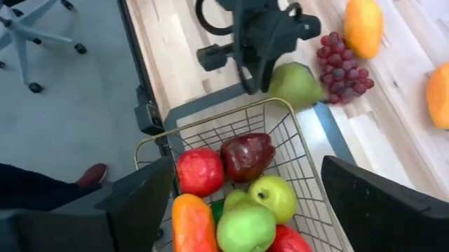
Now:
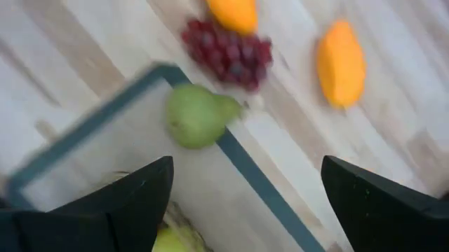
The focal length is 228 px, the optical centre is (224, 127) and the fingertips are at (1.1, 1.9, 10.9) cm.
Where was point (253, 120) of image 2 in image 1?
[356, 118]
